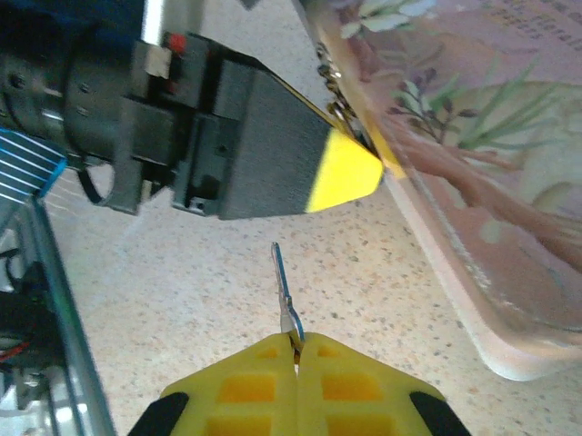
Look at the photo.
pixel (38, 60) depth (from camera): 13 centimeters
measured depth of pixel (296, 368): 7 centimeters
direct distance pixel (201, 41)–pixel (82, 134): 6 centimeters
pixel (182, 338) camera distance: 28 centimeters
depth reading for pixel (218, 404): 6 centimeters
